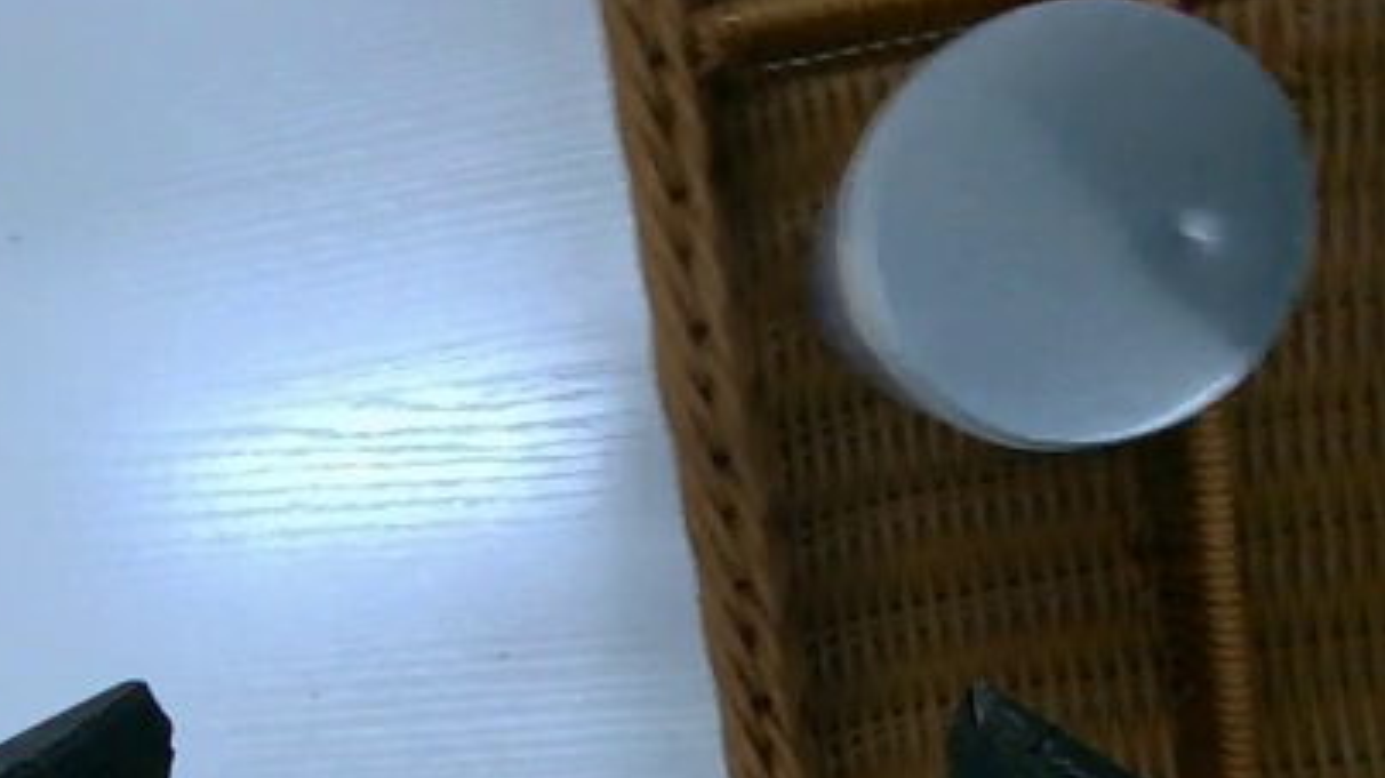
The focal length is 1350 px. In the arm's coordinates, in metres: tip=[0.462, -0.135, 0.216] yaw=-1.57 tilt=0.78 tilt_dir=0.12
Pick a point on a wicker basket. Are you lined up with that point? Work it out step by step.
Wicker basket: pixel (1376, 608)
Where the gripper would land, going straight down: (674, 533)
Error right in the image ≈ 0.169 m
Error up in the image ≈ -0.014 m
Image right, in the arm's axes = (cos(yaw), sin(yaw)) = (cos(-1.57), sin(-1.57)) = (0.001, -1.000)
Image up, in the arm's axes = (-sin(yaw), cos(yaw)) = (1.000, 0.001)
Move = error right · image right + error up · image up = 0.169 · (0.001, -1.000) + (-0.014) · (1.000, 0.001) = (-0.014, -0.169) m
Goal = tip + move = (0.462, -0.135) + (-0.014, -0.169) = (0.448, -0.304) m
Length of the move = √((-0.014)² + (-0.169)²) = 0.170 m
Lined up (within 0.02 m)? 0.170 ≥ 0.02, so no
